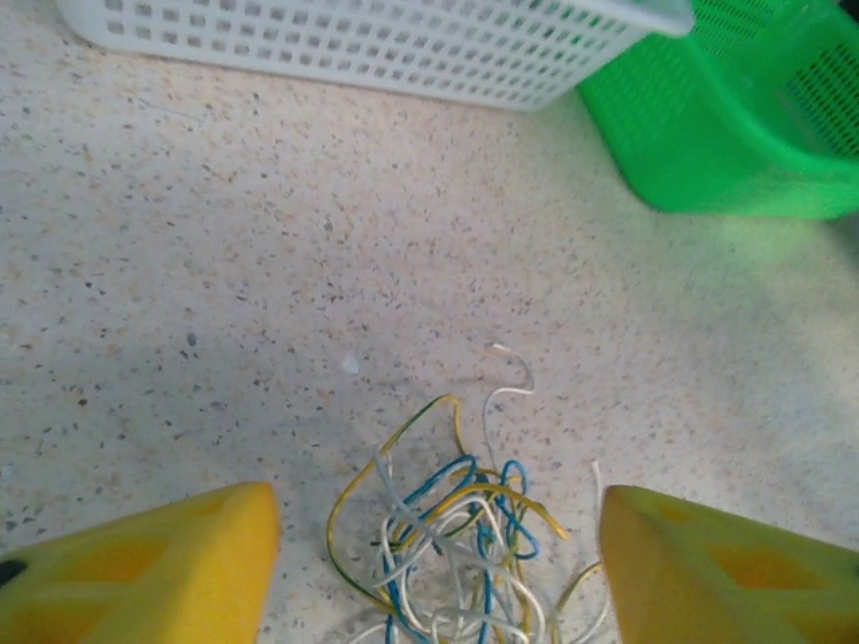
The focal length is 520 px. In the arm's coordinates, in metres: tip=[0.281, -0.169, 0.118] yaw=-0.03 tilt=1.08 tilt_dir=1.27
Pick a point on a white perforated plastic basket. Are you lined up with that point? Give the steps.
White perforated plastic basket: pixel (512, 54)
Where the gripper would land if lowered straight down: (293, 568)
Offset right in the picture ≈ 0.068 m
Offset up in the picture ≈ 0.256 m
Picture right, in the arm's axes = (cos(yaw), sin(yaw)) = (cos(-0.03), sin(-0.03)) = (1.000, -0.030)
Picture up, in the arm's axes = (-sin(yaw), cos(yaw)) = (0.030, 1.000)
Move = offset right × picture right + offset up × picture up = 0.068 × (1.000, -0.030) + 0.256 × (0.030, 1.000) = (0.076, 0.254) m
Goal = tip + move = (0.281, -0.169) + (0.076, 0.254) = (0.357, 0.085) m
Distance to move = √(0.076² + 0.254²) = 0.265 m
Lined up (within 0.02 m)? 0.265 ≥ 0.02, so no
